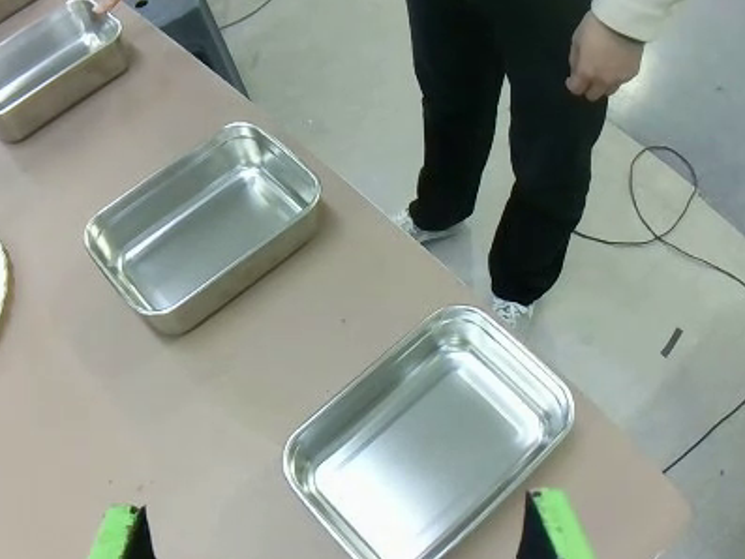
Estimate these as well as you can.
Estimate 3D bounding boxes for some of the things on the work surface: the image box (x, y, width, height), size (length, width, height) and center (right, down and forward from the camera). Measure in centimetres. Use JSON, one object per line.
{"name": "silver metal tray", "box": [84, 124, 237, 210], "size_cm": [19.0, 13.8, 5.3], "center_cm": [-13.8, -4.3, 56.8]}

